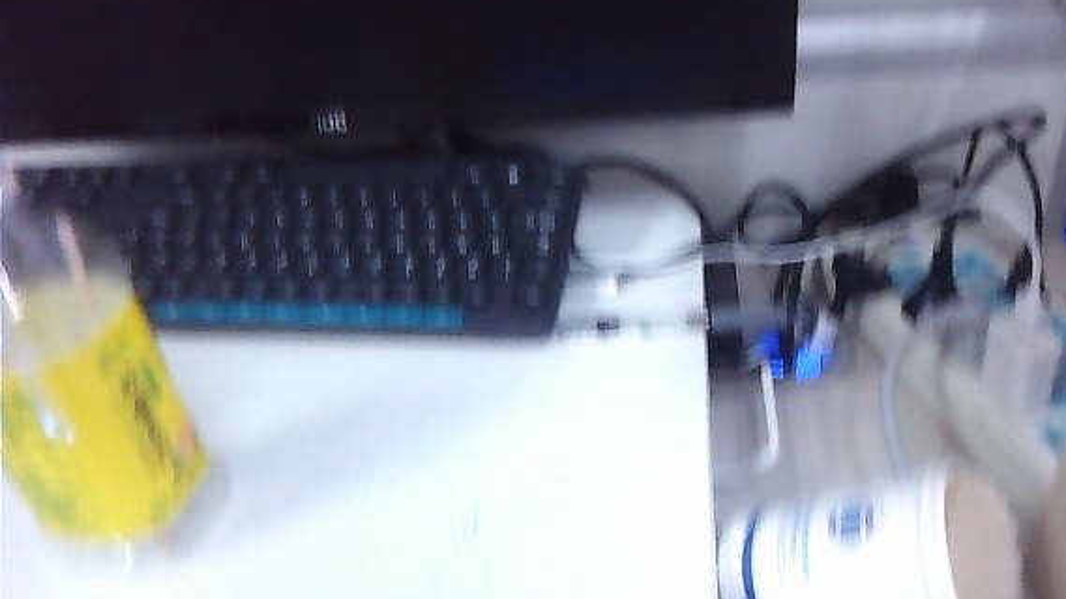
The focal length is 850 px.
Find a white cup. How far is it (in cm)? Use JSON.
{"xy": [902, 569], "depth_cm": 29.1}
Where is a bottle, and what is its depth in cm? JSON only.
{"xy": [105, 457], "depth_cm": 30.5}
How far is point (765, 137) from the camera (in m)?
0.583
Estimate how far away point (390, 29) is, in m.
0.474
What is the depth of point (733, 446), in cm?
45.7
